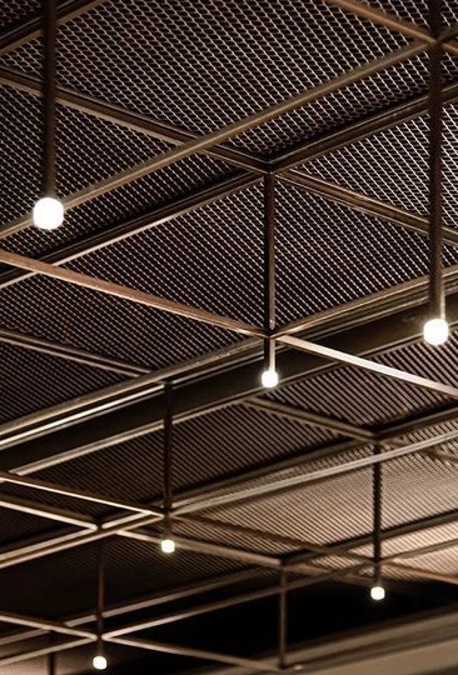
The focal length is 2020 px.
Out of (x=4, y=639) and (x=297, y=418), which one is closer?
(x=297, y=418)

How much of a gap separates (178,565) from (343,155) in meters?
8.68

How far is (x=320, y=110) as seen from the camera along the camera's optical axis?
1092 cm

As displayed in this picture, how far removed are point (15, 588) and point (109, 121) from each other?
9.94 metres

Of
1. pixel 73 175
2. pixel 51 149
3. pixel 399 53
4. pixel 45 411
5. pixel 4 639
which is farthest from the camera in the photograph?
pixel 4 639

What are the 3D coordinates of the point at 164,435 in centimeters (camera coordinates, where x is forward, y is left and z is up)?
(1510, 48, -73)

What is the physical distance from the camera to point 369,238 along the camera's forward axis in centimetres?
1223

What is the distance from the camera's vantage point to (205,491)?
662 inches

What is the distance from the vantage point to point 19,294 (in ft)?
42.9

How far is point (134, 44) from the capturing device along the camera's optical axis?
33.4ft

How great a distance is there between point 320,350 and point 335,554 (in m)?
5.30

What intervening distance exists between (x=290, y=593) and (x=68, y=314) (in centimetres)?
835

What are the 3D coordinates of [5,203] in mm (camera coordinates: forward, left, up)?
(11817, 1306, 787)

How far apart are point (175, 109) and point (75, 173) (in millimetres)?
964

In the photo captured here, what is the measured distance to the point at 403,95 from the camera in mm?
10749

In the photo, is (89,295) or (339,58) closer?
(339,58)

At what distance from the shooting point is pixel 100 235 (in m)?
12.3

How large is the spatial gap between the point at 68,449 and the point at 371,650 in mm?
5490

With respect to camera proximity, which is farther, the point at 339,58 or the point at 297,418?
the point at 297,418

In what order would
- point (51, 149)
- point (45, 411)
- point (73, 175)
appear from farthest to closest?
1. point (45, 411)
2. point (73, 175)
3. point (51, 149)

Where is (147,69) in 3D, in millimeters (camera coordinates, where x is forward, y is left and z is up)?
(10402, 422, 1383)

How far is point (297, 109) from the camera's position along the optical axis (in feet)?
35.4

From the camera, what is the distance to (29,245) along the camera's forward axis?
1243 centimetres
